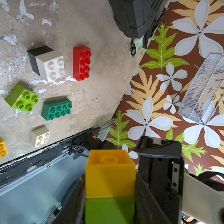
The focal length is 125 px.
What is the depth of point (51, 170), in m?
0.43
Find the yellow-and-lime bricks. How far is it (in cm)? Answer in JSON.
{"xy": [109, 186], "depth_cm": 8.0}
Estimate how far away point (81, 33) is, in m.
0.25
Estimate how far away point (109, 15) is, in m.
0.29
